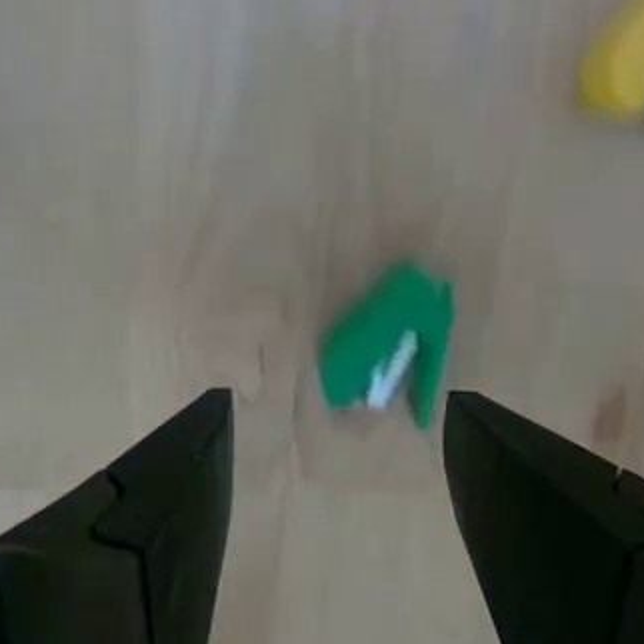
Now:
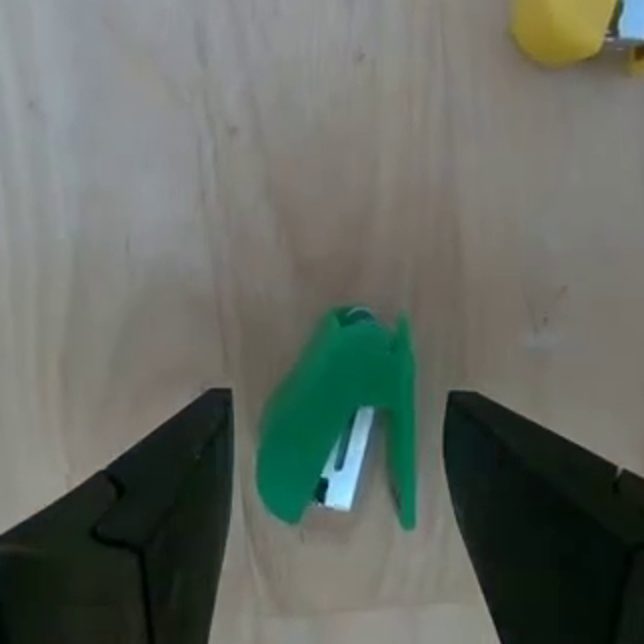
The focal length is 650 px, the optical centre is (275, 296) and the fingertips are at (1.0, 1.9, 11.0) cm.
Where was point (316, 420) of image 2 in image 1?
[372, 339]
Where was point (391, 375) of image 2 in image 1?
[432, 318]
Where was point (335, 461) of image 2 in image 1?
[381, 368]
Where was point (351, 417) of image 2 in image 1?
[397, 338]
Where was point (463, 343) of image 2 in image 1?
[485, 308]
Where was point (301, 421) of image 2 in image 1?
[359, 338]
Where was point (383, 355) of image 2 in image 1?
[429, 303]
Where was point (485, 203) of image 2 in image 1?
[526, 207]
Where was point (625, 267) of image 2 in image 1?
[612, 273]
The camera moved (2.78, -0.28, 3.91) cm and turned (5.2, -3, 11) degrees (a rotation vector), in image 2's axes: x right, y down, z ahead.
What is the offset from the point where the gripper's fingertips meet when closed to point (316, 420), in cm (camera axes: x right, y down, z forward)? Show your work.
Match in image 1: (372, 339)
Lens distortion: small
With the camera's turn undone = (372, 339) rotated by (-5.2, 3, -11) degrees = (420, 376)
Disparity in x = 420 − 316 = 104 px
Pixels from centre = 420 − 275 = 145 px
Depth = (focal length × move right − pixels from centre × move ahead) ÷ disparity = (650 × 2.78 − 145 × 3.91) ÷ 104 = (1807 − 566.95) ÷ 104 = 1240.05 ÷ 104 = 11.9 cm
Right of the camera = (x − centre x) × depth ÷ focal length = (316 − 275) × 11.9 ÷ 650 = 0.8 cm
Down from the camera = (y − centre y) × depth ÷ focal length = (420 − 296) × 11.9 ÷ 650 = 2.3 cm
From the fingertips = (right, down, depth) − fingertips = (0.8, 2.3, 11.9) − (1.0, 1.9, 11.0) = (-0.2, 0.4, 0.9) cm
Is that point where the fingertips would close? maybe
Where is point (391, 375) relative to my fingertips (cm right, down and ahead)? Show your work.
Match in image 1: (432, 318)
Lens distortion: small
With the camera's turn undone = (432, 318) rotated by (-5.2, 3, -11) degrees = (476, 343)
Disparity in x = 476 − 391 = 85 px
Pixels from centre = 476 − 275 = 201 px
Depth = (focal length × move right − pixels from centre × move ahead) ÷ disparity = (650 × 2.78 − 201 × 3.91) ÷ 85 = (1807 − 785.91) ÷ 85 = 1021.09 ÷ 85 = 12.0 cm
Right of the camera = (x − centre x) × depth ÷ focal length = (391 − 275) × 12.0 ÷ 650 = 2.1 cm
Down from the camera = (y − centre y) × depth ÷ focal length = (375 − 296) × 12.0 ÷ 650 = 1.5 cm
From the fingertips = (right, down, depth) − fingertips = (2.1, 1.5, 12.0) − (1.0, 1.9, 11.0) = (1.1, -0.4, 1.0) cm
Is that point where the fingertips would close? maybe
